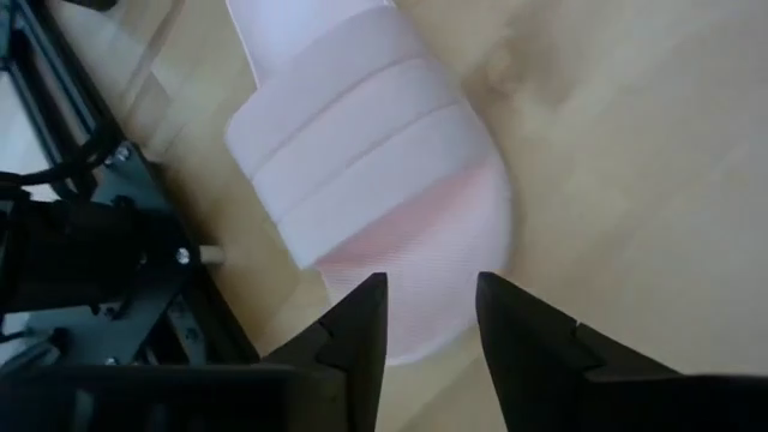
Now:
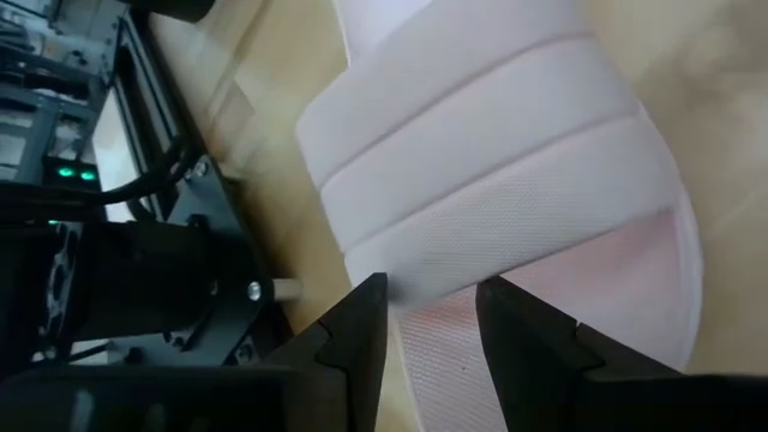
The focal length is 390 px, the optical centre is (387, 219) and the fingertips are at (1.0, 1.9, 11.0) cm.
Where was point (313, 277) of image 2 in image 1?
[236, 244]
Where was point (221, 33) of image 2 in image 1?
[133, 24]
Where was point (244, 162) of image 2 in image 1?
[165, 147]
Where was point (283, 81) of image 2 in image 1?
[200, 76]
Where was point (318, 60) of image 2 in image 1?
[228, 61]
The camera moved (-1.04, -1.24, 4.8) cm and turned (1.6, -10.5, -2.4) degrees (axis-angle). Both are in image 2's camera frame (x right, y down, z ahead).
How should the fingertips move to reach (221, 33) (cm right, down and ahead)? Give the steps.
Same point in image 1: (133, 24)
Lens distortion: small, but the shift is too small to rely on once the turn is undone
Estimated depth ≈ 28.3 cm
Right of the camera ≈ -12.2 cm
Down from the camera ≈ -13.7 cm
Offset = (right, down, depth) − fingertips = (-12.2, -13.7, 28.3) − (1.0, 1.9, 11.0) = (-13.2, -15.6, 17.3) cm
Is that point where the fingertips would close? no
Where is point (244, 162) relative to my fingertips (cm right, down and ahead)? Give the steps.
Same point in image 1: (165, 147)
Lens distortion: small, but the shift is too small to rely on once the turn is undone
Estimated depth ≈ 24.5 cm
Right of the camera = (x − centre x) × depth / focal length = (244 − 387) × 24.5 / 390 = -9.0 cm
Down from the camera = (y − centre y) × depth / focal length = (162 − 219) × 24.5 / 390 = -3.6 cm
Offset = (right, down, depth) − fingertips = (-9.0, -3.6, 24.5) − (1.0, 1.9, 11.0) = (-10.0, -5.5, 13.5) cm
Is that point where the fingertips would close? no
